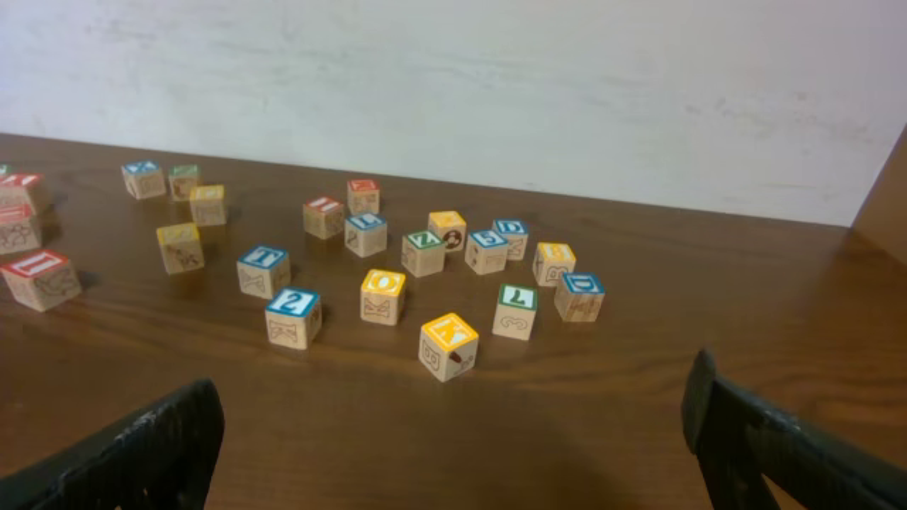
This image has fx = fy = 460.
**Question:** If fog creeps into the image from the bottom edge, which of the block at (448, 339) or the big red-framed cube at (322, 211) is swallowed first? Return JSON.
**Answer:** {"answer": "the block"}

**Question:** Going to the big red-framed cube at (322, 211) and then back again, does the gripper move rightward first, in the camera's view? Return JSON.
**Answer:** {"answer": "no"}

